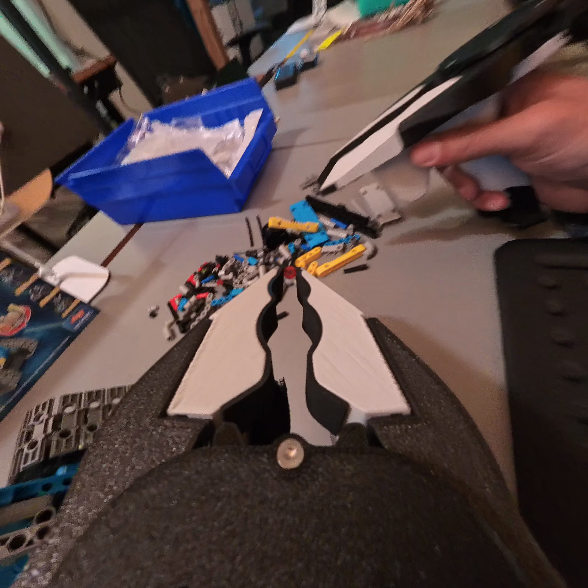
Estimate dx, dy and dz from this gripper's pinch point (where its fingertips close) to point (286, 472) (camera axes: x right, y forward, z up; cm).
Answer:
(-0.1, -10.2, -5.1)

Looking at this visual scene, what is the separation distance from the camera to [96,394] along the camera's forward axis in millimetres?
168

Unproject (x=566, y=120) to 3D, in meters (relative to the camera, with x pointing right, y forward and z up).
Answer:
(0.155, 0.140, 0.098)

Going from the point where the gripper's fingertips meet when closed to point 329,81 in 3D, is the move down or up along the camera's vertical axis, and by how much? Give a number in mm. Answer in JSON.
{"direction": "up", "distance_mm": 482}

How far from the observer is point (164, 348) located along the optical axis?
0.260m

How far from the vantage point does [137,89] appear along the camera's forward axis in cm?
295.5

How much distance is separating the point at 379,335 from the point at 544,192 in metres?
0.203

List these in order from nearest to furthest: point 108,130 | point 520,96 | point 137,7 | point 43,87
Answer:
point 520,96 < point 43,87 < point 108,130 < point 137,7

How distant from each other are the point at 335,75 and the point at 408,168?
594 mm

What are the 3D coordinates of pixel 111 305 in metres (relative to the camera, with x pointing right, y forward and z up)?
(-0.245, 0.330, -0.015)

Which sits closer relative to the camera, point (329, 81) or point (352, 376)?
point (352, 376)

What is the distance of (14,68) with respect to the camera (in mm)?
261

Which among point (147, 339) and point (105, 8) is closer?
point (147, 339)

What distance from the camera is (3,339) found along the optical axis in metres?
0.264

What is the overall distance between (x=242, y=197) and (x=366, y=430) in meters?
0.338

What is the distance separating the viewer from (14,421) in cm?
26.3

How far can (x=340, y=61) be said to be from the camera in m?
0.644

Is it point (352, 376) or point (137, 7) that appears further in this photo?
point (137, 7)

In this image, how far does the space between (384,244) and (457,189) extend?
0.246 ft

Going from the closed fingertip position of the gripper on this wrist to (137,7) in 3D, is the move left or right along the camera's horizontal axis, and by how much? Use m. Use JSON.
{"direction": "left", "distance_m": 0.609}

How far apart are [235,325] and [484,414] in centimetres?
16.8

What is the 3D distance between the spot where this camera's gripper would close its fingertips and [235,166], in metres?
0.263

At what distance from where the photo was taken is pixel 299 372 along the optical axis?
0.673ft

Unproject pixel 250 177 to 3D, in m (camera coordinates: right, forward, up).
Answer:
(-0.064, 0.360, 0.170)

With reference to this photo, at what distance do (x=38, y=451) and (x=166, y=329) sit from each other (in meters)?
0.137

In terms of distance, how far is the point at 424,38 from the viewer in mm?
566

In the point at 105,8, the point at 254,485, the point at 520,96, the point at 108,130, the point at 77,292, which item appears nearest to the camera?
the point at 254,485
